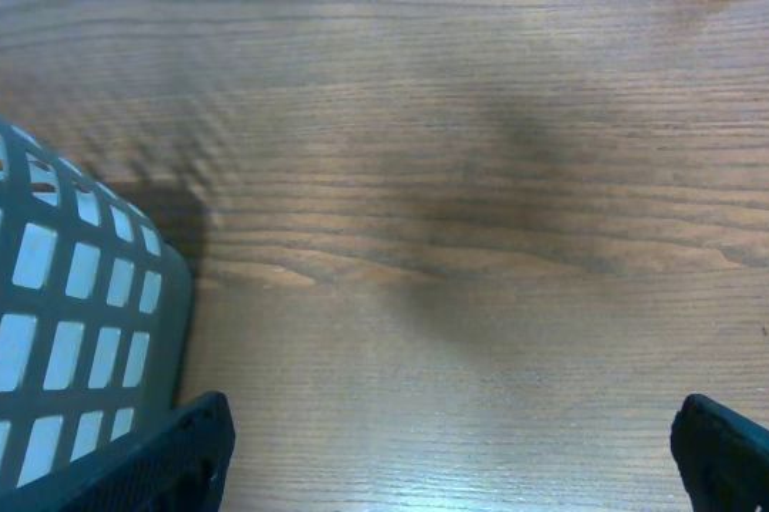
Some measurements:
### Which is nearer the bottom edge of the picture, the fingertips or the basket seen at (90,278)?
The fingertips

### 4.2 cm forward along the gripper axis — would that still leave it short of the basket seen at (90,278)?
Yes

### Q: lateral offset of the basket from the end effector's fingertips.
Left by 15.0 cm

